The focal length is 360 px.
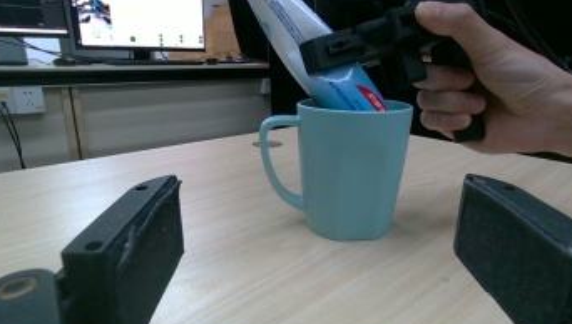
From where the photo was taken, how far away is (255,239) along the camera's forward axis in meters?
0.280

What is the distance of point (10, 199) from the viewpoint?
0.348m

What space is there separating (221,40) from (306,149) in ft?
7.106

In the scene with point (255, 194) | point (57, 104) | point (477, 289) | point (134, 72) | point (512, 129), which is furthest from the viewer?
point (57, 104)

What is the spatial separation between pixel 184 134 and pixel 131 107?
0.270 m

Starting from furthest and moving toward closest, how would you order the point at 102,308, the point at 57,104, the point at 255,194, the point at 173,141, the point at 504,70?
the point at 173,141 > the point at 57,104 > the point at 255,194 > the point at 504,70 > the point at 102,308

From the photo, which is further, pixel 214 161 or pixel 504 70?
pixel 214 161

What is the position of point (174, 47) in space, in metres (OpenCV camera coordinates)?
(-0.550, -0.565, 1.800)

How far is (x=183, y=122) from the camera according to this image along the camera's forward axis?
1.645 meters

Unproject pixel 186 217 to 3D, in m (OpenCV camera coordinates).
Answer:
(-0.087, 0.049, 0.316)

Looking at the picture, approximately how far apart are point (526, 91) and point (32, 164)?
4.823ft

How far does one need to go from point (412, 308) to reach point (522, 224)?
14.8 centimetres

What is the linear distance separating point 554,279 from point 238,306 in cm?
16.9

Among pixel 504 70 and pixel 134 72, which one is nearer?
pixel 504 70

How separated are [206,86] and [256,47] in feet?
1.708

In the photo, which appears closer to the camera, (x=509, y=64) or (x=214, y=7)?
(x=509, y=64)

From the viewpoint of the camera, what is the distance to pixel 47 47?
1593 millimetres

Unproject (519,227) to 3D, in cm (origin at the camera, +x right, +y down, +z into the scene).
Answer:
(4.9, 1.4, 7.6)

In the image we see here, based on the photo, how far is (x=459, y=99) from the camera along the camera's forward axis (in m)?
0.268

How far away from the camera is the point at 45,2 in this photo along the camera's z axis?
1483 mm

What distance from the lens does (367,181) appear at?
0.859ft

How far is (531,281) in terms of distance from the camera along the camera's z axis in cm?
7.2

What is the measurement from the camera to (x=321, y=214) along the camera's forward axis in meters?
0.278
